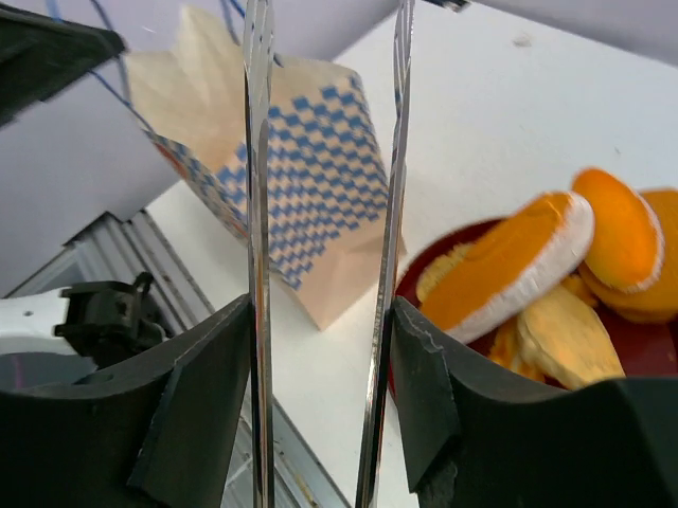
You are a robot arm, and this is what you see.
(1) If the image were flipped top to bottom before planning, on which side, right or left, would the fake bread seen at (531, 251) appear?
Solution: right
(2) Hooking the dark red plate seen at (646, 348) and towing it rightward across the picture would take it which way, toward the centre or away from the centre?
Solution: away from the centre
